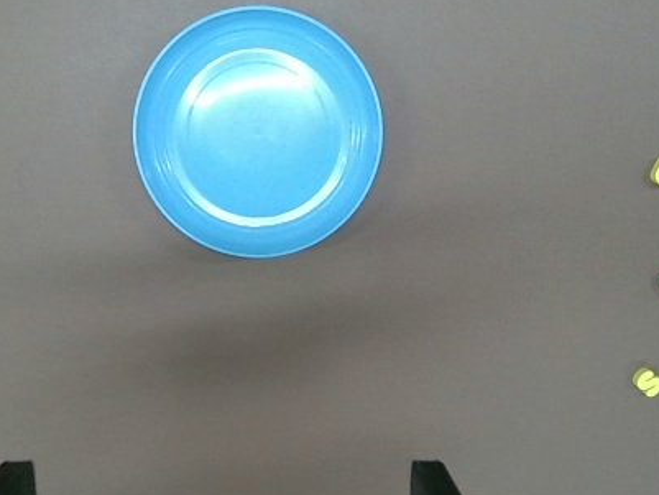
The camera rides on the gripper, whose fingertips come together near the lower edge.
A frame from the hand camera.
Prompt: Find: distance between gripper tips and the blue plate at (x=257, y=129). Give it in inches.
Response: 15.2 inches

